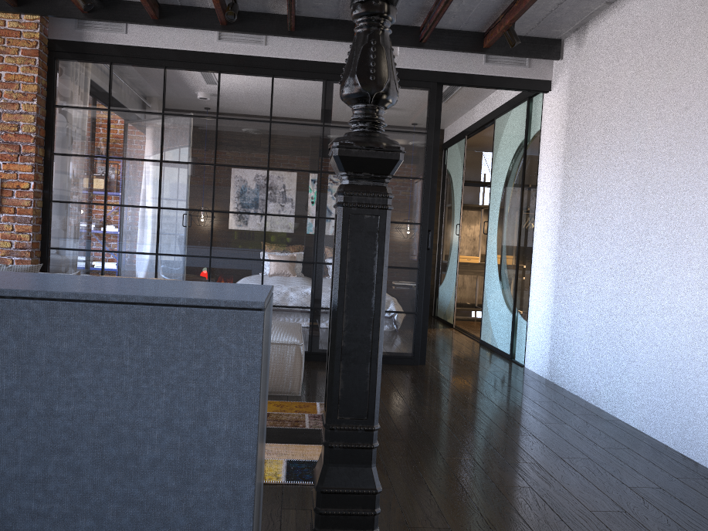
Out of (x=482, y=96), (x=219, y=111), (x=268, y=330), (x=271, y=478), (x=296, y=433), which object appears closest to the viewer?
(x=268, y=330)

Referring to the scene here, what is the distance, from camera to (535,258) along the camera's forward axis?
589 cm

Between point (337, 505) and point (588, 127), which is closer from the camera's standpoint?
point (337, 505)

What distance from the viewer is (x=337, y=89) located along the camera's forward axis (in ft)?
18.5

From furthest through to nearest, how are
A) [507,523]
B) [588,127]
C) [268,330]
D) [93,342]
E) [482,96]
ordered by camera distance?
[482,96] > [588,127] > [507,523] > [268,330] > [93,342]

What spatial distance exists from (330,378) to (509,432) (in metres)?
2.13

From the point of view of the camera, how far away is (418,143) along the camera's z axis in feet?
18.7

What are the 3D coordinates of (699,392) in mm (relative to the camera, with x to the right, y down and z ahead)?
(1738, 640, 3428)

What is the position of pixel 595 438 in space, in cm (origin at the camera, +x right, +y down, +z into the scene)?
(133, 95, 374)

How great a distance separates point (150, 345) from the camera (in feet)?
5.32

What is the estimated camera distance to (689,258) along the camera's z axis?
359 centimetres

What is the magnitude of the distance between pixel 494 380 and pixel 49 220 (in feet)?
12.2

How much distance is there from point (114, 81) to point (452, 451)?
3985 millimetres

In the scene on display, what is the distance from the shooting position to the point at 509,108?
22.3 feet

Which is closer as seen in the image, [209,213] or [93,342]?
[93,342]

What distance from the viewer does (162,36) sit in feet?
17.9

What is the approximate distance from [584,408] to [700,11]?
2.46 meters

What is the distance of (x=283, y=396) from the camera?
4337 mm

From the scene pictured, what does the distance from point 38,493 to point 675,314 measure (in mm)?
3242

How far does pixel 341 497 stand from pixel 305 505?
0.68 m

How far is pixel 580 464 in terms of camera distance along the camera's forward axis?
326 cm

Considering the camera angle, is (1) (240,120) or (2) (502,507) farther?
(1) (240,120)

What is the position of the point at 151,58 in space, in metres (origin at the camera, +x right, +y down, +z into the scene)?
(-1.60, -1.64, 5.46)
